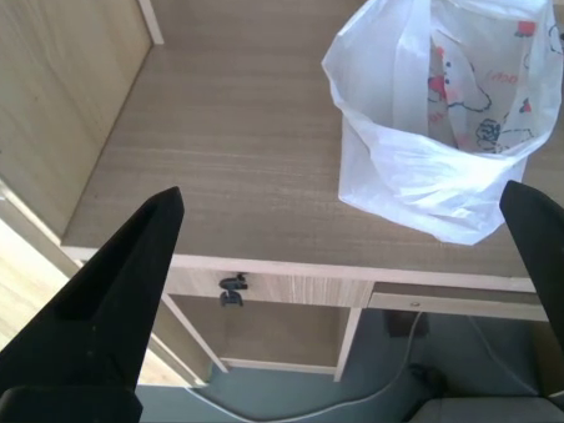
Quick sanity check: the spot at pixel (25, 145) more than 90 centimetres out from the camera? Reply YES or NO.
NO.
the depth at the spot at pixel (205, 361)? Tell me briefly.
About 91.9 centimetres from the camera.
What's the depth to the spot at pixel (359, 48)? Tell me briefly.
48.9 centimetres.
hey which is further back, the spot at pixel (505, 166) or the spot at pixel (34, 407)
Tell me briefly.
The spot at pixel (505, 166), by depth.
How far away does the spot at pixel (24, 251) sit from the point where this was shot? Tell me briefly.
That's 39.3 centimetres.
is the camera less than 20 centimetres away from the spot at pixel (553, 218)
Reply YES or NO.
YES.
